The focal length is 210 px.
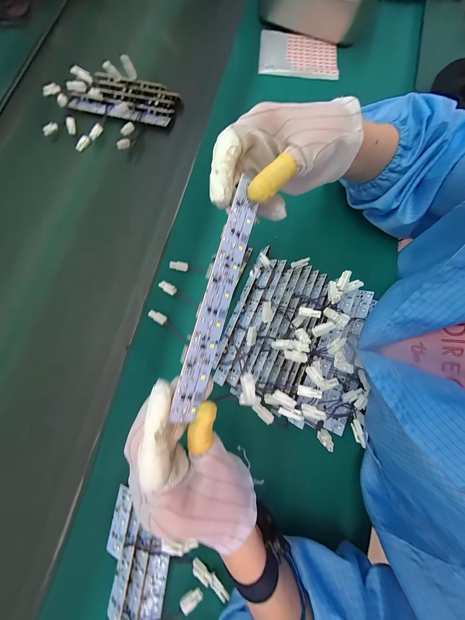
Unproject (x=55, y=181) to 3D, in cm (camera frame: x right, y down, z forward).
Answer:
(-34.5, -25.1, 42.0)

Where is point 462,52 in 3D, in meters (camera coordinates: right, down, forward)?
(0.480, -0.537, 0.449)

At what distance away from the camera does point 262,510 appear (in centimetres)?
22.2

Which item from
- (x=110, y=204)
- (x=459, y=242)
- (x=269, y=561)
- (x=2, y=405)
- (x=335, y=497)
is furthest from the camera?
(x=110, y=204)

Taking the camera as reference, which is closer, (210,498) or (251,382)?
(210,498)

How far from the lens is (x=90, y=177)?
418 millimetres

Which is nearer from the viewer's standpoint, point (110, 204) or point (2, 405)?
point (2, 405)

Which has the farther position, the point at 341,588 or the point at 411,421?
the point at 341,588

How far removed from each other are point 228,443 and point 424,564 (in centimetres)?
23.3

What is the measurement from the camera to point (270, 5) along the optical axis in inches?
16.09

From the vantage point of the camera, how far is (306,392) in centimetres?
23.7

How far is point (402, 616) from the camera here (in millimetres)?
178

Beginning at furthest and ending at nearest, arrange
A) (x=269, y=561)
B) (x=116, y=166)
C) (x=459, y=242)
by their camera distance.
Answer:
1. (x=116, y=166)
2. (x=459, y=242)
3. (x=269, y=561)

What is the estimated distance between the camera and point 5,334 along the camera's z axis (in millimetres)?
414

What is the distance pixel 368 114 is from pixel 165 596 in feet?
2.280

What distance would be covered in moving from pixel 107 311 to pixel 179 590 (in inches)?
18.60

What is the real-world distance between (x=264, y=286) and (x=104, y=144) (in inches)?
15.34

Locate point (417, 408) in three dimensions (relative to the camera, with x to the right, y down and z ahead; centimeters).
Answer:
(13.8, 7.3, 16.0)

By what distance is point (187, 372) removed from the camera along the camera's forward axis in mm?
151

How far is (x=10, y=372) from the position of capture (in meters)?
0.383

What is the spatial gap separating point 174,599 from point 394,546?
0.868 ft

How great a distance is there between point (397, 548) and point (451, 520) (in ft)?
0.205

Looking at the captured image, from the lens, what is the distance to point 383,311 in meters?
0.243
